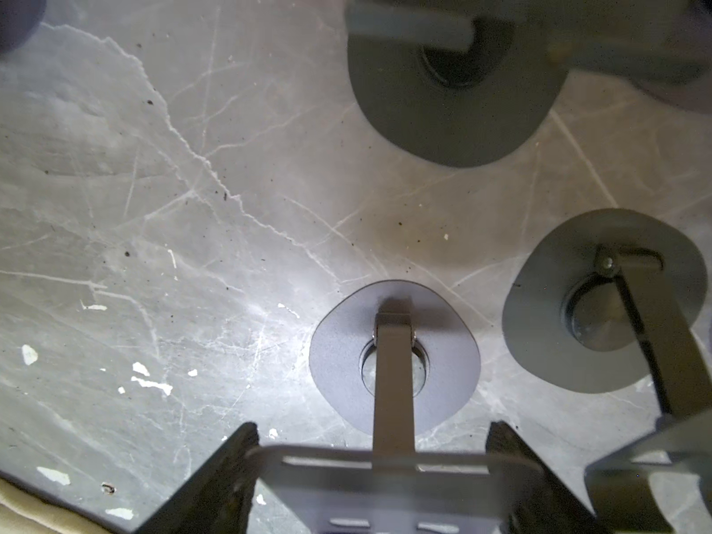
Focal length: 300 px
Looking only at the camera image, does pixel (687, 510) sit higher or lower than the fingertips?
Pixel (687, 510) is lower in the camera image.
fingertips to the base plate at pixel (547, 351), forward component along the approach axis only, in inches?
About 2.1 in.
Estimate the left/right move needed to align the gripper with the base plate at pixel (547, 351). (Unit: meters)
Close to 0.087 m right.
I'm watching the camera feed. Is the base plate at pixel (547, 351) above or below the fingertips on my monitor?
The base plate at pixel (547, 351) appears above the fingertips in the picture.
